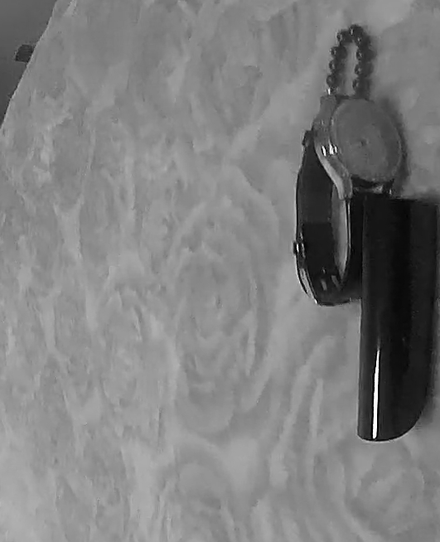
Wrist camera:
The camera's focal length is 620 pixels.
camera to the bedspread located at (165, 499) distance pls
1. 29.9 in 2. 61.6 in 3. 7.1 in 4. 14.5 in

4

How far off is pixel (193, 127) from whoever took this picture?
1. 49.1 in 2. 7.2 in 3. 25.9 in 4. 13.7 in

4

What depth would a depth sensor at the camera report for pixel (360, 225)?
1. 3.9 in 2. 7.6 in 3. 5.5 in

2

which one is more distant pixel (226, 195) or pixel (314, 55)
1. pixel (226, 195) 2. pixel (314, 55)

1

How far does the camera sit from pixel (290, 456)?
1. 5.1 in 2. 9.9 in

2

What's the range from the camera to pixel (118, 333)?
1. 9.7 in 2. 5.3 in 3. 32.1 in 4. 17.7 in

4

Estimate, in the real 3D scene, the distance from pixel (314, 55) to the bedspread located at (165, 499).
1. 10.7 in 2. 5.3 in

1

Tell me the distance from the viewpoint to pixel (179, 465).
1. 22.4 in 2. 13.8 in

2

